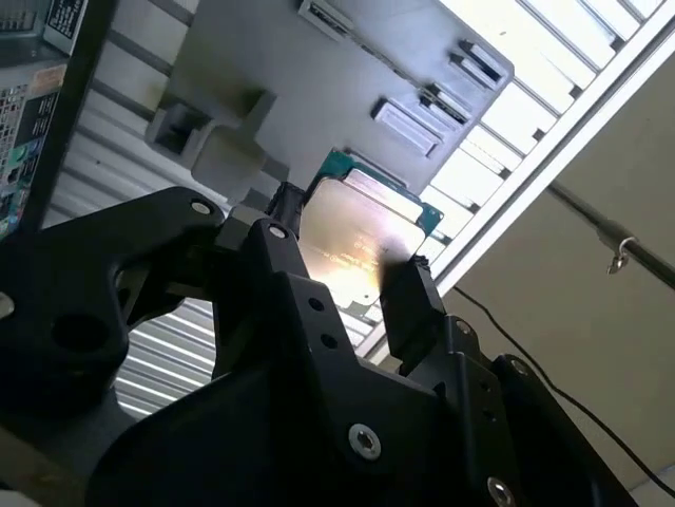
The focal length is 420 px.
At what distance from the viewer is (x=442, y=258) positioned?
40.6 centimetres

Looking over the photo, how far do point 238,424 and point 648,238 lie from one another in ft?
5.39

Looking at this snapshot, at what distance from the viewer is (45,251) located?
70mm

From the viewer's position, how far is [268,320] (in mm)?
85

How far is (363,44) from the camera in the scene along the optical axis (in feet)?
0.99

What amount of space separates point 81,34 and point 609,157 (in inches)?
53.05

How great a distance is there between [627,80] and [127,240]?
0.39m

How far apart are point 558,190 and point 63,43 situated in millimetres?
641

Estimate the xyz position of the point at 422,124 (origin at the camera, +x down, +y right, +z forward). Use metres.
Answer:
(-0.102, 0.068, 0.329)

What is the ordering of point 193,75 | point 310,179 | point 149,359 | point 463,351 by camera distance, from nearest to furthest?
1. point 463,351
2. point 193,75
3. point 310,179
4. point 149,359

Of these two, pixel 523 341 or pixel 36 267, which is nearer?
pixel 36 267

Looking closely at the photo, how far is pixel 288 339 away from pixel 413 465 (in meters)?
0.03

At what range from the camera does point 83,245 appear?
0.248 ft

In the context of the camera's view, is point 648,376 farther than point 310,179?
Yes

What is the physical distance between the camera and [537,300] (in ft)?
4.71

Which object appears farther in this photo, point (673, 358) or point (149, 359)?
point (673, 358)

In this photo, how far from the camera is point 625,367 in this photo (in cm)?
162.5

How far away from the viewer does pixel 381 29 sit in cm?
29.6

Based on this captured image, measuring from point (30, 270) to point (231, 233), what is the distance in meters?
0.05

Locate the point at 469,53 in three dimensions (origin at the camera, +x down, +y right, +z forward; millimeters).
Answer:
(-139, 93, 289)

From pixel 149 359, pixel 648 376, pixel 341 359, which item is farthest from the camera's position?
pixel 648 376

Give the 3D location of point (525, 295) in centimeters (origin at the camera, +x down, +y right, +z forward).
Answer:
(14.5, 64.7, 142.2)

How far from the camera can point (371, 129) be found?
333mm
